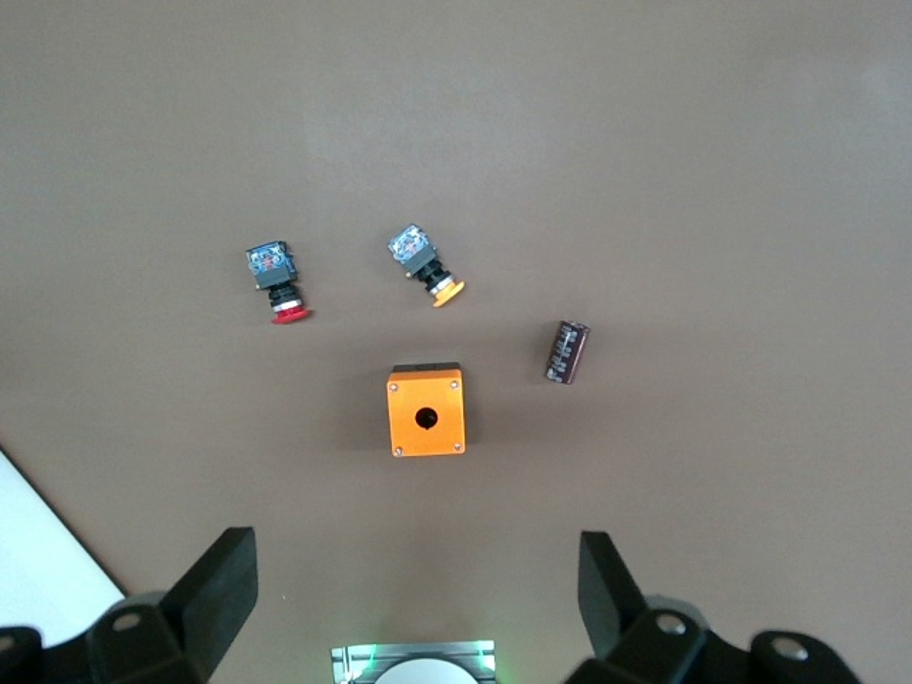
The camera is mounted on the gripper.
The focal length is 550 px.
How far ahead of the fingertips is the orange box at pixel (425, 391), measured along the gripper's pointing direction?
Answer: 366 millimetres
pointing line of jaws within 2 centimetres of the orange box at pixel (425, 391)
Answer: nope
